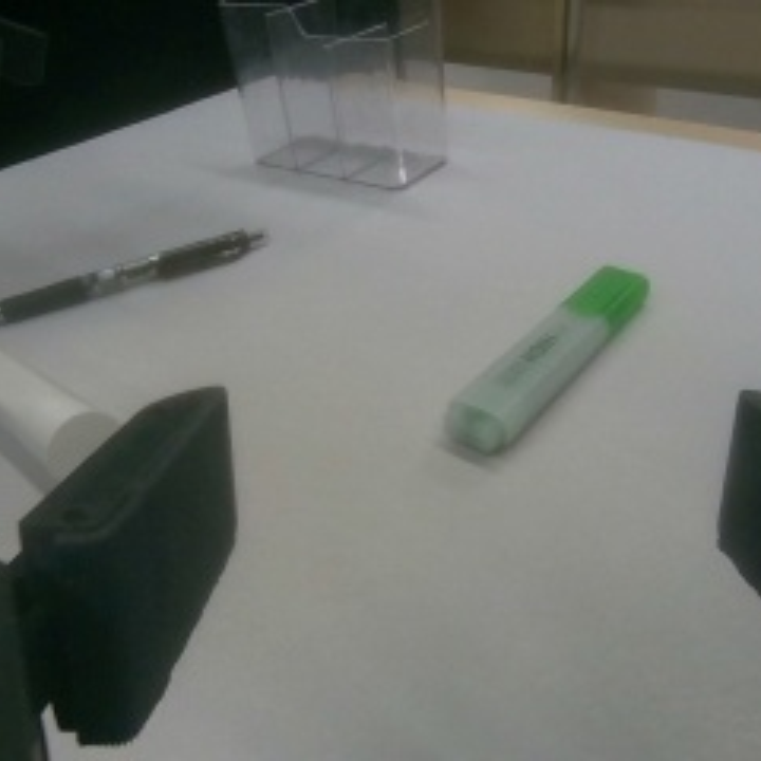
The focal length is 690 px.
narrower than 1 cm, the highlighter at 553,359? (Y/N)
N
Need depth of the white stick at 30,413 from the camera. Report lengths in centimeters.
roughly 23.6 cm
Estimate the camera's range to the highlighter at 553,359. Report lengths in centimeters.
roughly 25.0 cm
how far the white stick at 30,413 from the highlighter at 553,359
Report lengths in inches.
roughly 7.2 in
